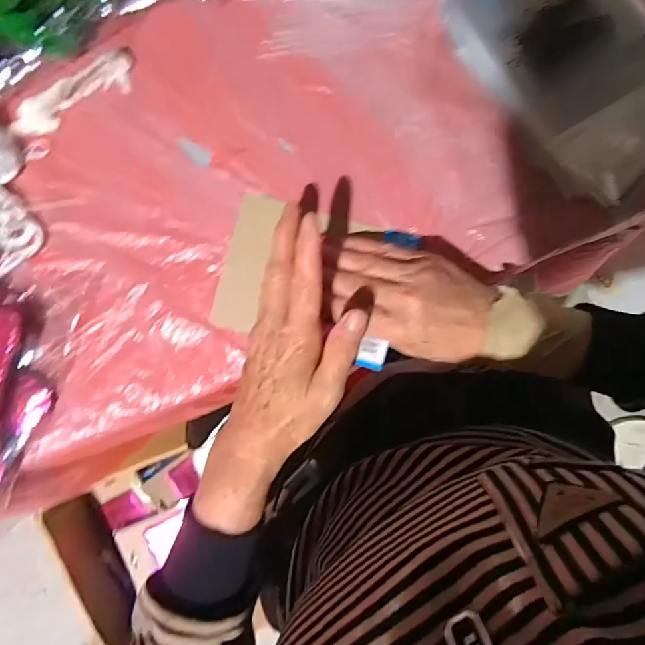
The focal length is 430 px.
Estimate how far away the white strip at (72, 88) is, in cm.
34.3
